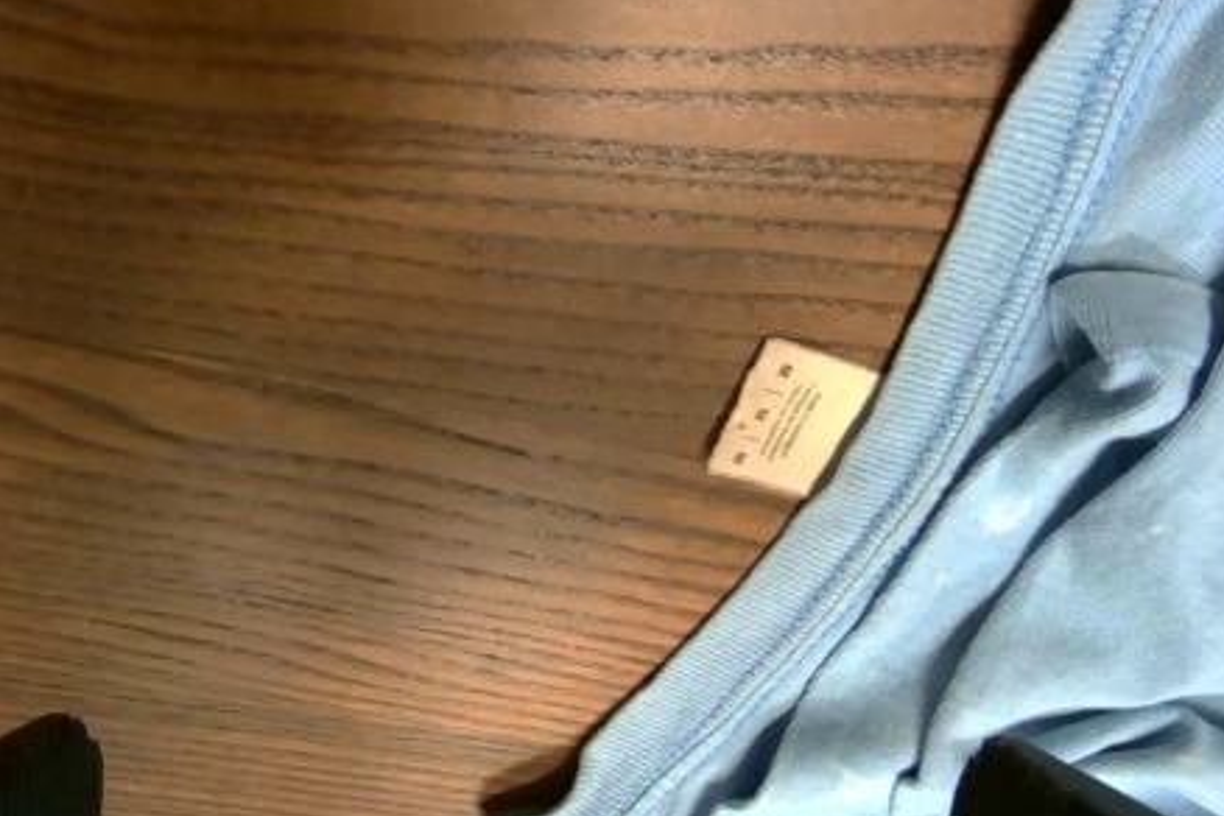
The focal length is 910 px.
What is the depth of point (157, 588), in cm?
16.9
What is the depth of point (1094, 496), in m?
0.16
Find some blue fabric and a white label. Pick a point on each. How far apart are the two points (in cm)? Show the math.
Blue fabric: at (1099, 565), depth ≈ 16.2 cm
White label: at (806, 389), depth ≈ 15.9 cm
Difference in the image plane ≈ 6.2 cm
Depth difference = 16.2 − 15.9 = 0.3 cm
Total distance = √(difference in the image plane² + depth difference²) = √(6.2² + 0.3²) = 6.2 cm
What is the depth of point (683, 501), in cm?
16.8
